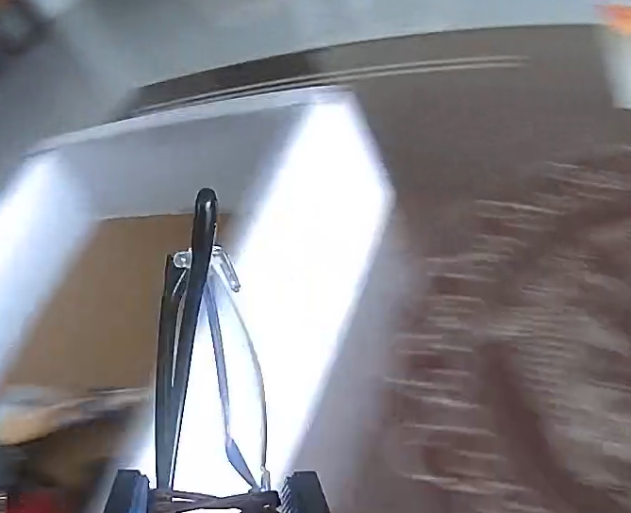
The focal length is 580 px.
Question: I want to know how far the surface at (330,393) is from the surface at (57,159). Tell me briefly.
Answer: ~380 millimetres

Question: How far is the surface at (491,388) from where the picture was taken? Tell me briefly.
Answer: The depth is 331 millimetres.

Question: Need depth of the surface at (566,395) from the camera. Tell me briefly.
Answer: 309 millimetres or so.

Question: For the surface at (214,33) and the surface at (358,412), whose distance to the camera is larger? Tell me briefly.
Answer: the surface at (214,33)

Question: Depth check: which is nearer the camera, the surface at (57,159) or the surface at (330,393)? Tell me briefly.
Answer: It's the surface at (330,393).

